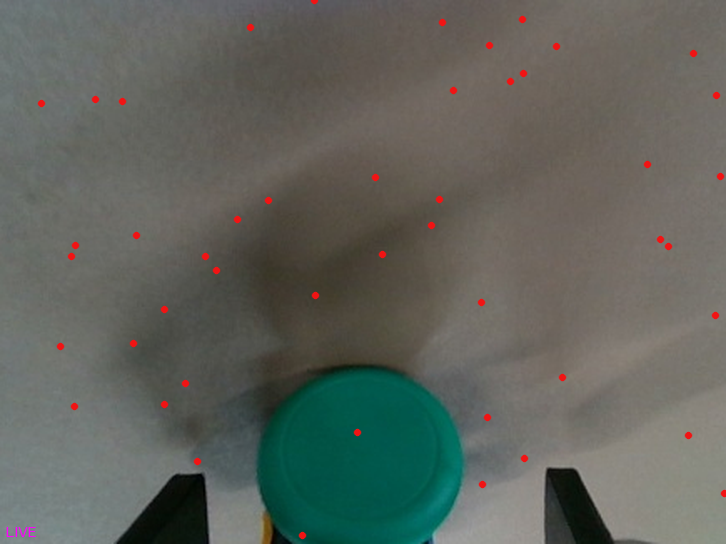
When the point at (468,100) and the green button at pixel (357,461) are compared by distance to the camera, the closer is the point at (468,100).
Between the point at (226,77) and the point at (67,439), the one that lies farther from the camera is the point at (67,439).
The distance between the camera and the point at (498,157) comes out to 10.1 centimeters.
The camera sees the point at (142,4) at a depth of 8.3 centimeters.
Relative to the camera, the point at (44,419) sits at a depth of 13.6 centimeters.
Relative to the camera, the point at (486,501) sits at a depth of 16.9 centimeters.
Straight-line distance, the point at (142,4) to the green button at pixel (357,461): 8.1 centimeters.
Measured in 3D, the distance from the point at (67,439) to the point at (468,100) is 10.8 centimeters.
